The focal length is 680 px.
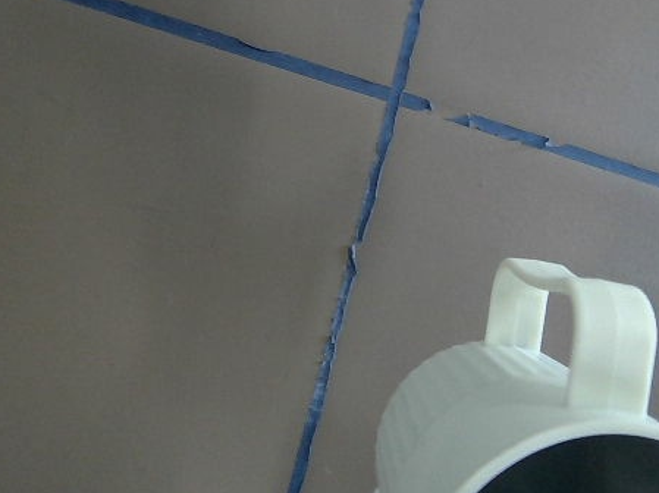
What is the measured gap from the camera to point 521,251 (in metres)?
0.50

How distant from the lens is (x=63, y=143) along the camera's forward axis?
0.42 metres

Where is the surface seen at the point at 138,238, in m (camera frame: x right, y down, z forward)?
(-0.120, -0.005, 0.435)

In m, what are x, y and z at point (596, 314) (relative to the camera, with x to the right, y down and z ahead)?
(0.071, 0.018, 0.178)

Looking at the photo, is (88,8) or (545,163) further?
(545,163)

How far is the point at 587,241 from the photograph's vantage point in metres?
0.51

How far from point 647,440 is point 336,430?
30.2 cm

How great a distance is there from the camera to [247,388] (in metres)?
0.46

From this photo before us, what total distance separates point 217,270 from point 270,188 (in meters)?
0.06

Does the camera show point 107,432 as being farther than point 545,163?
No

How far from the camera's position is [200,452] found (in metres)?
0.46

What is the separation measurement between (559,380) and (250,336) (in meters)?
0.29

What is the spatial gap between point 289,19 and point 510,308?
0.27 metres

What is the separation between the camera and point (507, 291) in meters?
0.25

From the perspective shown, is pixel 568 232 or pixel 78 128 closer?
pixel 78 128

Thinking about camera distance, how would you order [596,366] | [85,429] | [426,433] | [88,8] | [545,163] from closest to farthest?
[596,366], [426,433], [88,8], [85,429], [545,163]

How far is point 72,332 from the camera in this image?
1.420 feet

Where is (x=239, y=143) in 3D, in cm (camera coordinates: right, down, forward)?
(-5.8, -6.7, 44.3)

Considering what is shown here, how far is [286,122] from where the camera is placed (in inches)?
17.66

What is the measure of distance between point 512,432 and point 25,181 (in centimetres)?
34.3

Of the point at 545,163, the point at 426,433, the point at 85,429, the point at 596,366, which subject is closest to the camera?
the point at 596,366

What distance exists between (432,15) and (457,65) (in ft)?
0.12

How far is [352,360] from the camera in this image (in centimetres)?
47.9
